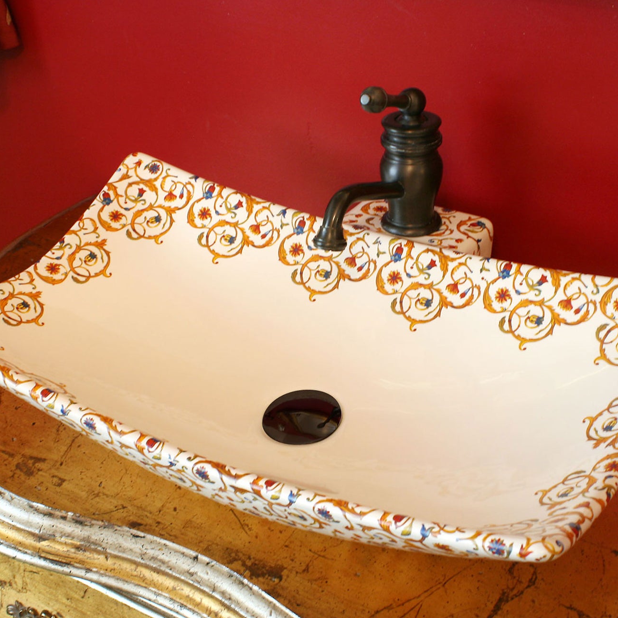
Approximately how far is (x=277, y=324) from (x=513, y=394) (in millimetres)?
264

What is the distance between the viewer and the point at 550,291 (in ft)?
2.18

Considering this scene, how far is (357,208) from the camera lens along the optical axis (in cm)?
87

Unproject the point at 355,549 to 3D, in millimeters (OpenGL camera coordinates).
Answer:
(39, -202, -598)

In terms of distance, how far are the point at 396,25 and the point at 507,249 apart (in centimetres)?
29

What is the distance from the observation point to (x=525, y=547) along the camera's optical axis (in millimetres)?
429

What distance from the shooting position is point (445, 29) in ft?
2.54

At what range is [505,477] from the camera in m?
0.58

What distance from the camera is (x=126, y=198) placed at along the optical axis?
87 cm

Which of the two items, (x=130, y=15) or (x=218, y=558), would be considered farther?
(x=130, y=15)

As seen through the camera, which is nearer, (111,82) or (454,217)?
(454,217)

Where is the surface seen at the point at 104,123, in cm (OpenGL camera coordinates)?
(-33, 30, -117)

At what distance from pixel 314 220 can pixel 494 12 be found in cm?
28

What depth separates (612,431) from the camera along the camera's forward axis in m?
0.55

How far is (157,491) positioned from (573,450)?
369 mm

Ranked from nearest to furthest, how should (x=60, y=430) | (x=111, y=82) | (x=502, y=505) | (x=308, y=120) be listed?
(x=502, y=505)
(x=60, y=430)
(x=308, y=120)
(x=111, y=82)

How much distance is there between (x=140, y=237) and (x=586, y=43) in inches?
20.7

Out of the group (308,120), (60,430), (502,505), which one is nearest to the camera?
(502,505)

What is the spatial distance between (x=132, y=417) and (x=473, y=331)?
342 mm

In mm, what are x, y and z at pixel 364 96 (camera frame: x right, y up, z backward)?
(48, 183, -621)

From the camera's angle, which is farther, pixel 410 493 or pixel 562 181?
pixel 562 181

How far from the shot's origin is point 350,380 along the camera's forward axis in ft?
2.40

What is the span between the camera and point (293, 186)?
1.02 meters
